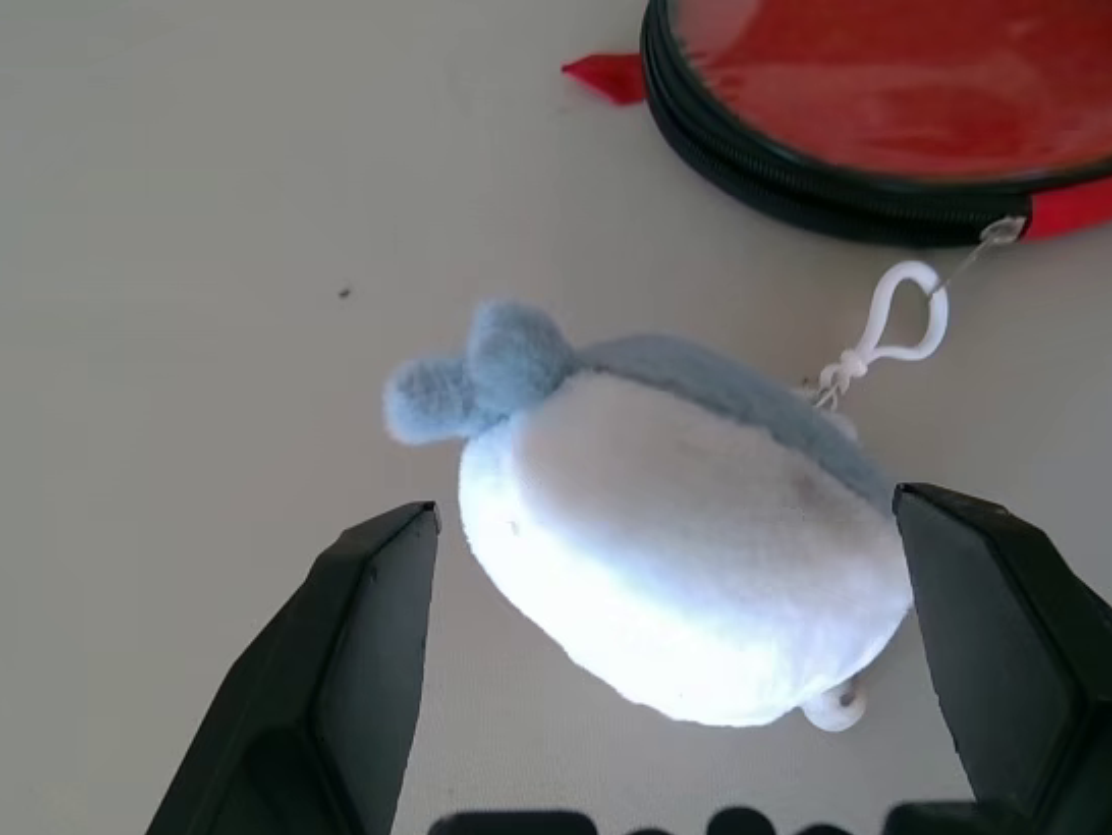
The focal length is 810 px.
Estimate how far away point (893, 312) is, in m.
0.233
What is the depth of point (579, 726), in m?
0.183
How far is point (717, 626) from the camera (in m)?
0.129
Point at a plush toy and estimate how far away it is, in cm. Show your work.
Position in the image: (664, 508)
Opposite edges: (390, 385), (891, 635)
Size in pixels = √((891 − 390)² + (635 − 385)²) = 560 px
Physical size ≈ 9.5 cm
Depth = focal length × physical size / size in pixels = 810 × 9.5 / 560 = 13.7 cm
